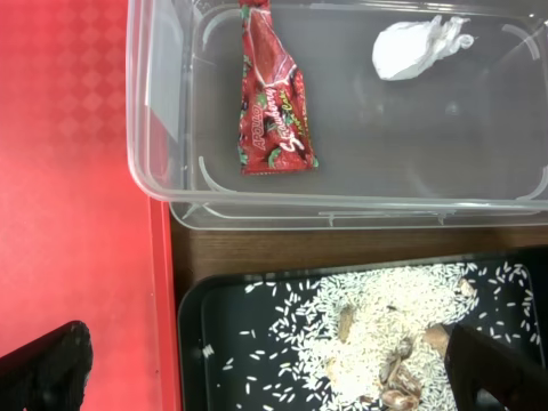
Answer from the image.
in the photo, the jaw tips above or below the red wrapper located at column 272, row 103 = below
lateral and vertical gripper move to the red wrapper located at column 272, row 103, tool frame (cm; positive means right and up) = (0.1, 2.6)
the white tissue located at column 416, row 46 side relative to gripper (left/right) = right
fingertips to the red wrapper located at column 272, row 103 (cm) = 20.3
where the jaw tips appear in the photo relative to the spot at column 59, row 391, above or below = above
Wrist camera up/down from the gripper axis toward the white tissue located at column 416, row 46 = up
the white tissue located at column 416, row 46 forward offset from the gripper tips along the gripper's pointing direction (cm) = 21.2
